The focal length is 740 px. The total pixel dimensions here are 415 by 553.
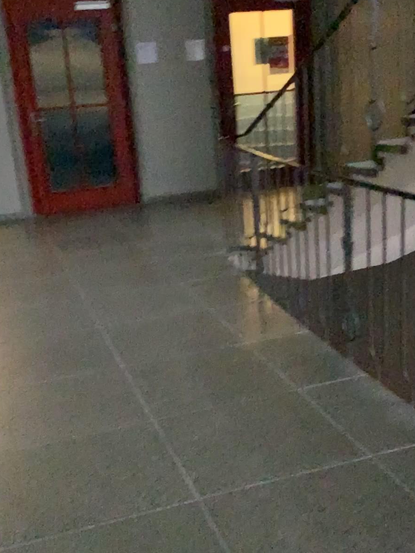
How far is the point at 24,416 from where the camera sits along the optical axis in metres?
3.32

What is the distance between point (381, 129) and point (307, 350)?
141 centimetres

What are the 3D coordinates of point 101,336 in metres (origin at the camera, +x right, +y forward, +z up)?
(-0.61, 4.25, -0.34)

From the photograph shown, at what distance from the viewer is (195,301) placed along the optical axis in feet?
15.6

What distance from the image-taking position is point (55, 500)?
2637 mm

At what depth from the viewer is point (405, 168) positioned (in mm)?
4210

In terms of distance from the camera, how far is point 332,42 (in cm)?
462

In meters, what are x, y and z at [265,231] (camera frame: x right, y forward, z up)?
(0.35, 4.40, 0.27)

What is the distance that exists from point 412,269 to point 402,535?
3.81 feet

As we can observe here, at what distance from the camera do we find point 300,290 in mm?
4032

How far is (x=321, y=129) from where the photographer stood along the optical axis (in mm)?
4817

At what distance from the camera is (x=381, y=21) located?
414cm

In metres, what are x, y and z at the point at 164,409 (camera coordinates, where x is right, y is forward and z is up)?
(-0.19, 3.30, -0.59)

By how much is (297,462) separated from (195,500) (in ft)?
1.44

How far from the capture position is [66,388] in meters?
3.58
